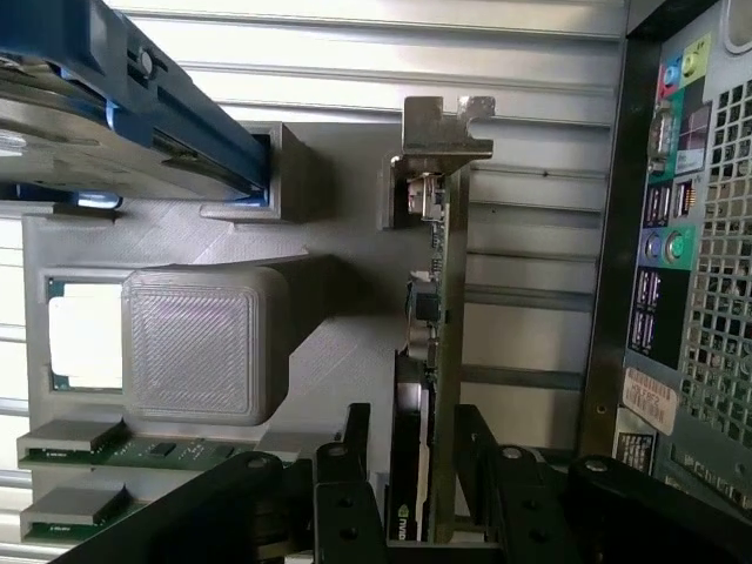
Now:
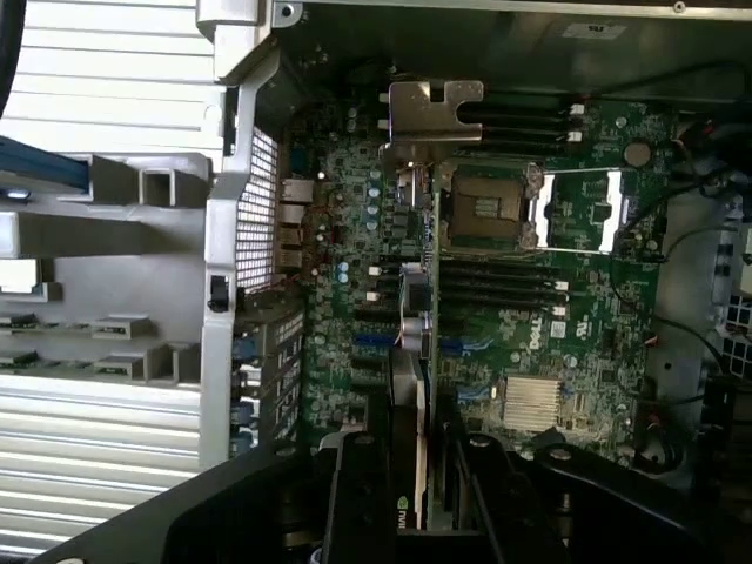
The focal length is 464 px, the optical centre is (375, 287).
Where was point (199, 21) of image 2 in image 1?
out of view
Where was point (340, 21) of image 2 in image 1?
out of view
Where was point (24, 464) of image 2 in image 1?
out of view
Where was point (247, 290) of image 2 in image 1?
out of view
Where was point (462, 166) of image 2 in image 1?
out of view
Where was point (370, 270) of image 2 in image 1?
out of view
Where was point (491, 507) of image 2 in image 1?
on the gripper
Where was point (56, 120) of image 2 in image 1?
hidden
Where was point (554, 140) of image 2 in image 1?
out of view
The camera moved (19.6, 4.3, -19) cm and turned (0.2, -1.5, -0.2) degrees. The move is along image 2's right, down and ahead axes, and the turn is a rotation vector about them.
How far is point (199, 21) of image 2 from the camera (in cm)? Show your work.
Same point in image 1: out of view, so can't triangulate
Estimated depth ~ 23.2 cm
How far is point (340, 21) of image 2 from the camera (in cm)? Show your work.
Same point in image 1: out of view, so can't triangulate
Estimated depth ~ 25.3 cm
